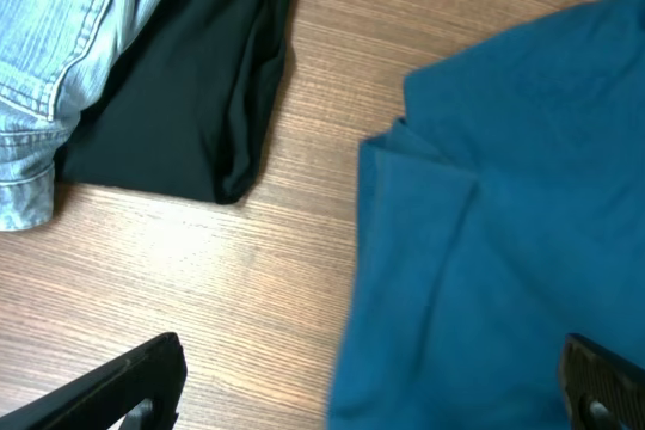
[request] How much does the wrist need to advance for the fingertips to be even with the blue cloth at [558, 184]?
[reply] 0.205 meters
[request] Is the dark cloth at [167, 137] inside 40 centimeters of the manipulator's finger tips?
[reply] yes
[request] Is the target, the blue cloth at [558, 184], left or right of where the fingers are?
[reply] right
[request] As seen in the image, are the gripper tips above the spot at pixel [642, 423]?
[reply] yes
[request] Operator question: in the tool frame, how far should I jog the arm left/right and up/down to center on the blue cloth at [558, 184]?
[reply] 0.141 meters right, 0.036 meters down
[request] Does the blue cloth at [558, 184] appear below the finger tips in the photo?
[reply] no
